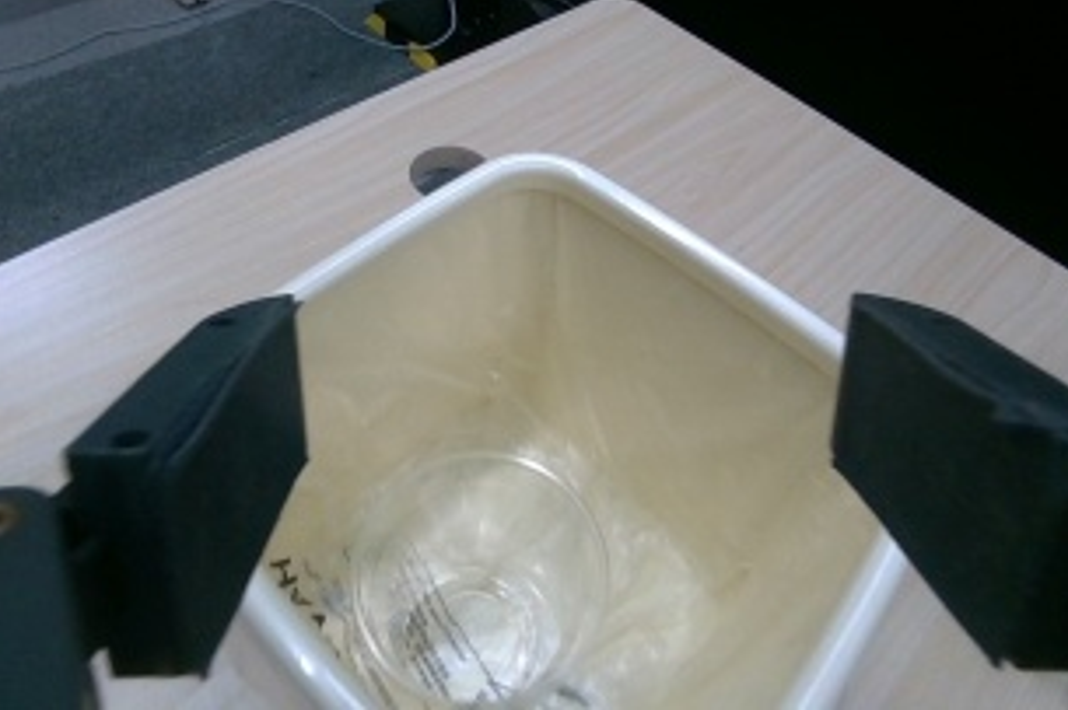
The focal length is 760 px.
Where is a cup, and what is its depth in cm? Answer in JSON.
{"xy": [474, 550], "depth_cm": 30.3}
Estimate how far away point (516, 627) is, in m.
0.289
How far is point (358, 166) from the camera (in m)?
0.445
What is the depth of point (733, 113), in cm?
52.0
